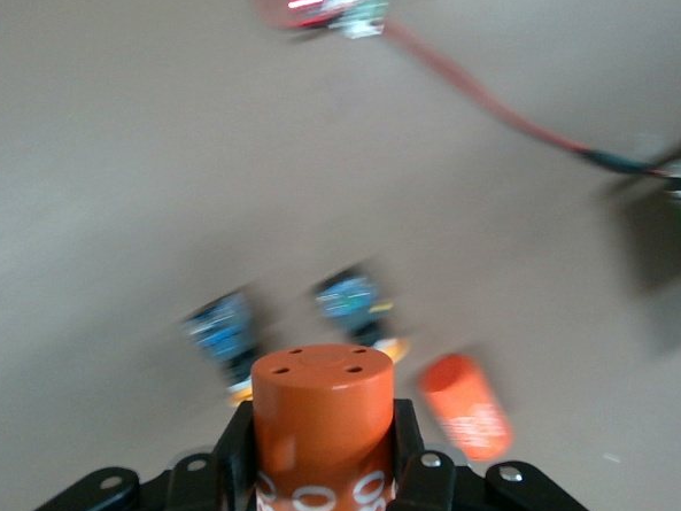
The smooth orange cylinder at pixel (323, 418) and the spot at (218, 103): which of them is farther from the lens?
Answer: My answer is the spot at (218, 103).
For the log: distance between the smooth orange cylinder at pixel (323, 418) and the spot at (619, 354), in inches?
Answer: Approximately 15.4 in.
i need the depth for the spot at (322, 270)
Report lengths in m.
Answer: It's 0.355 m away.
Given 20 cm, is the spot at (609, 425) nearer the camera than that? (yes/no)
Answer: No.
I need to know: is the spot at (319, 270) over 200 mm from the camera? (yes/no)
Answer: Yes.
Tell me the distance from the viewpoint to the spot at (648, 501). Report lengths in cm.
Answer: 46.1 cm.
